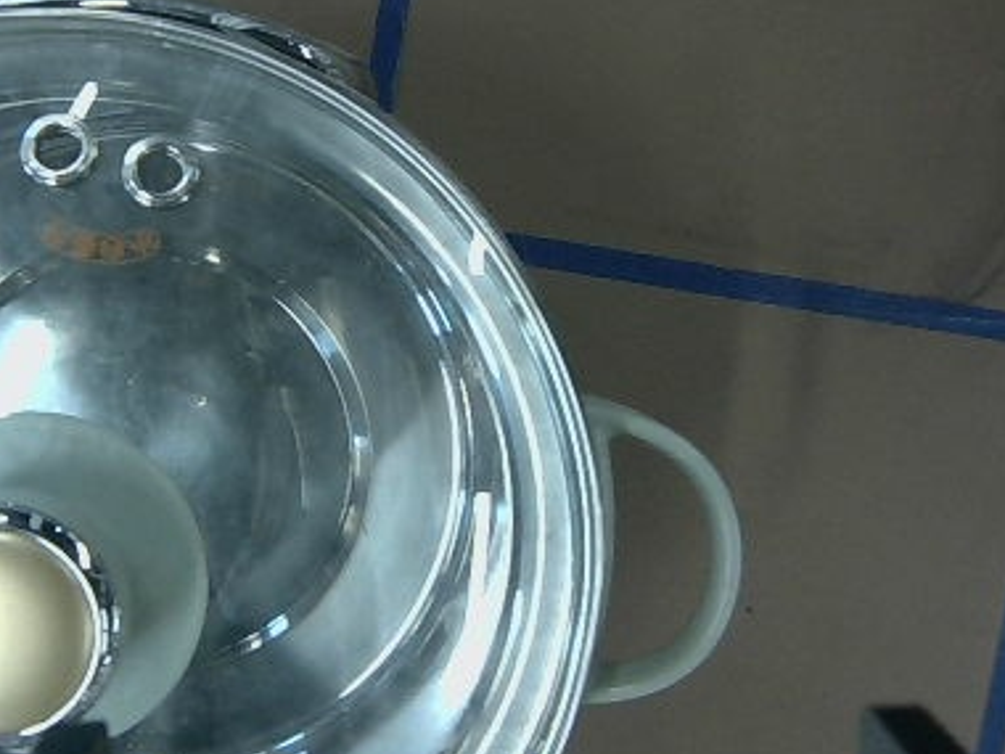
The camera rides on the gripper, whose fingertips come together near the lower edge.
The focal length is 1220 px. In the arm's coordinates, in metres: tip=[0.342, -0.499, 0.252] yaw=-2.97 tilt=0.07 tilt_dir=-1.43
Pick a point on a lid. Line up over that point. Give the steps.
Lid: pixel (56, 324)
Where the gripper would land: (428, 481)
Error right in the picture ~ -0.105 m
Error up in the picture ~ 0.046 m
Picture right, in the arm's axes = (cos(yaw), sin(yaw)) = (cos(-2.97), sin(-2.97)) = (-0.985, -0.171)
Picture up, in the arm's axes = (-sin(yaw), cos(yaw)) = (0.171, -0.985)
Move = error right * picture right + error up * picture up = -0.105 * (-0.985, -0.171) + 0.046 * (0.171, -0.985) = (0.111, -0.027) m
Goal = tip + move = (0.342, -0.499) + (0.111, -0.027) = (0.453, -0.526) m
Distance to move = sqrt(0.111**2 + (-0.027)**2) = 0.114 m
Lined up to begin with (within 0.02 m)? 0.114 >= 0.02, so no
